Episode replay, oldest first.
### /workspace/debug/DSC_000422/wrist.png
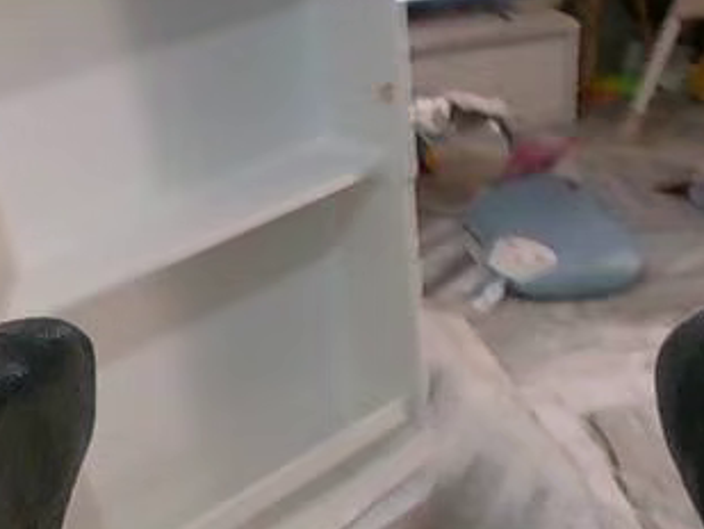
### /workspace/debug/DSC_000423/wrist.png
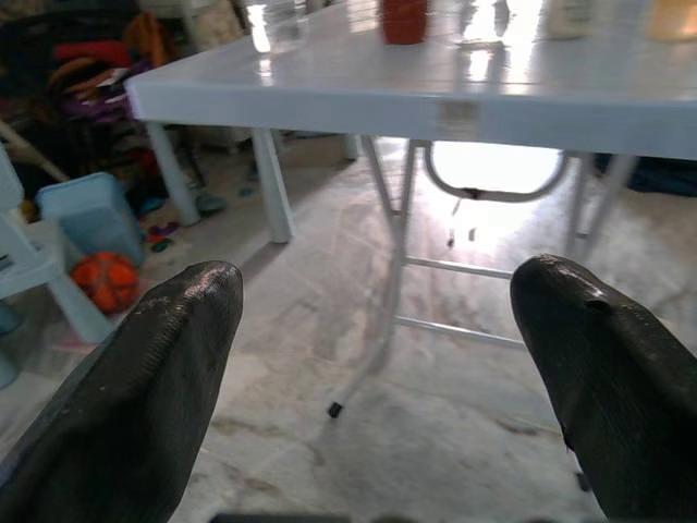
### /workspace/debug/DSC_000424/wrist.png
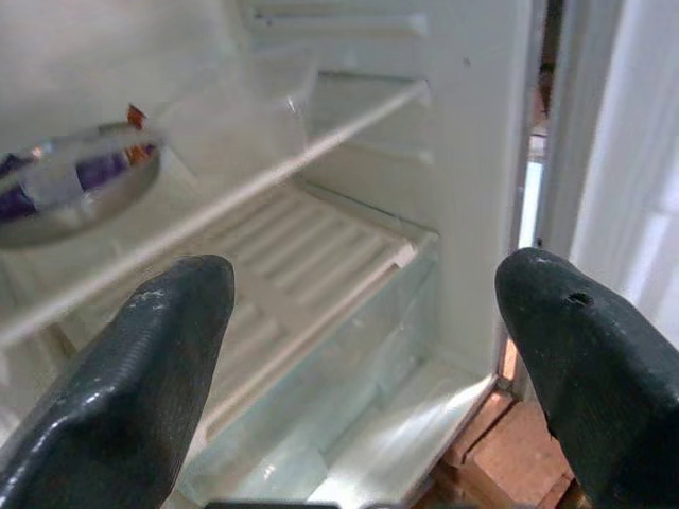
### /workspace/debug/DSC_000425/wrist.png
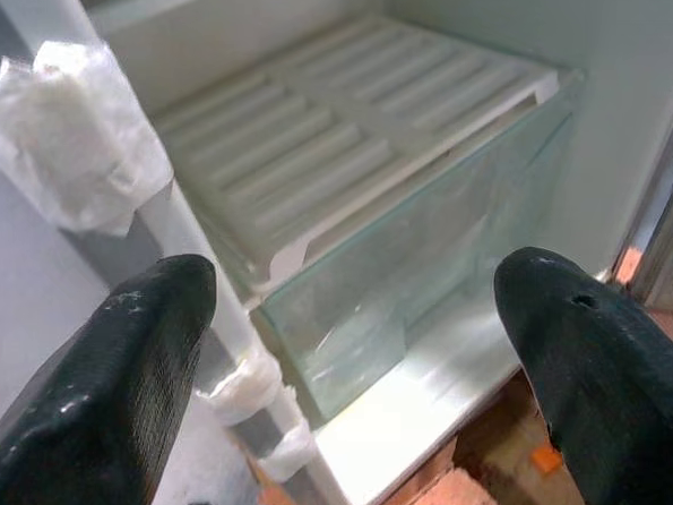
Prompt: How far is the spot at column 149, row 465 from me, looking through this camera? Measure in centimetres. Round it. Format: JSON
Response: {"result_cm": 7}

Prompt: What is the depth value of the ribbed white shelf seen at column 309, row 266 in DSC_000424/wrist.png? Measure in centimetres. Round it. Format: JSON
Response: {"result_cm": 47}

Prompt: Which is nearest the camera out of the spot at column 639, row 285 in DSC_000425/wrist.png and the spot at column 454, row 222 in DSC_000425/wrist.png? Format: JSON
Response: {"result": "spot at column 454, row 222 in DSC_000425/wrist.png"}

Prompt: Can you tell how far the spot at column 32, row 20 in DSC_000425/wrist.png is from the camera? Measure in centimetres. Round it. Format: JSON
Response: {"result_cm": 9}

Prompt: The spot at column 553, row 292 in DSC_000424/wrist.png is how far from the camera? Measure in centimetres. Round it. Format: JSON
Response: {"result_cm": 8}

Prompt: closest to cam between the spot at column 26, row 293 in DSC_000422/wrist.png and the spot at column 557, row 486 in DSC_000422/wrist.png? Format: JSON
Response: {"result": "spot at column 26, row 293 in DSC_000422/wrist.png"}

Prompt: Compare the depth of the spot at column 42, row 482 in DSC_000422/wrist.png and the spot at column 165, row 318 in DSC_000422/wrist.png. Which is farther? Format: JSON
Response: {"result": "spot at column 165, row 318 in DSC_000422/wrist.png"}

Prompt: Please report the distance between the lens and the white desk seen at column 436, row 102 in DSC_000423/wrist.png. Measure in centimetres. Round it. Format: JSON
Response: {"result_cm": 37}

